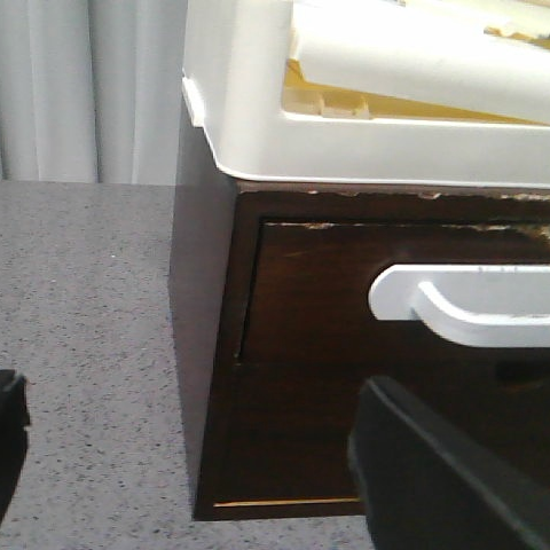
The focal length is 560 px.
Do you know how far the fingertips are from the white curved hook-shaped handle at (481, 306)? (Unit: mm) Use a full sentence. The gap between the jaw tips and the white curved hook-shaped handle at (481, 306) is about 205mm.
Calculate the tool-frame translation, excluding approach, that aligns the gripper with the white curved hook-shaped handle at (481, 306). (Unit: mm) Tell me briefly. Move the gripper 138mm right and 47mm down.
